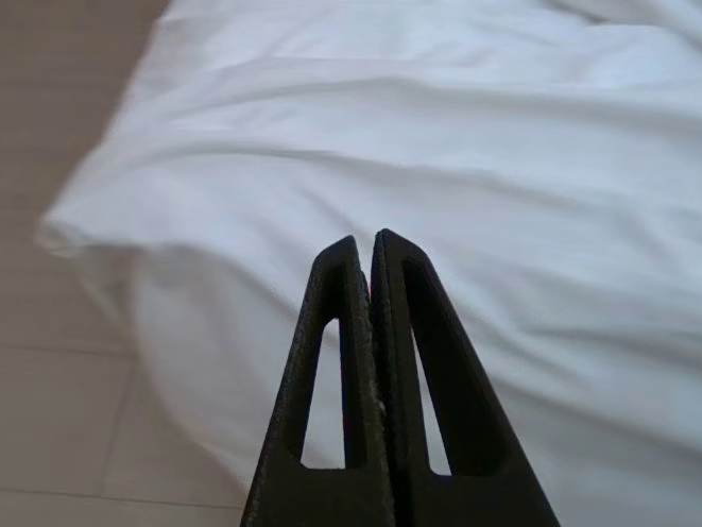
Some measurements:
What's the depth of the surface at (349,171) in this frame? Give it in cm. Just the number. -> 33.4
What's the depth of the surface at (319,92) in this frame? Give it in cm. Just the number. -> 34.7
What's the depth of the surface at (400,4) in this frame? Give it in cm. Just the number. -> 40.5
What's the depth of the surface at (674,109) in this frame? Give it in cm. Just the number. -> 33.5
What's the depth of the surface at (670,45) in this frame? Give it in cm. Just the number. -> 38.2
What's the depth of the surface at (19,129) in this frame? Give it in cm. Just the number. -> 117.3
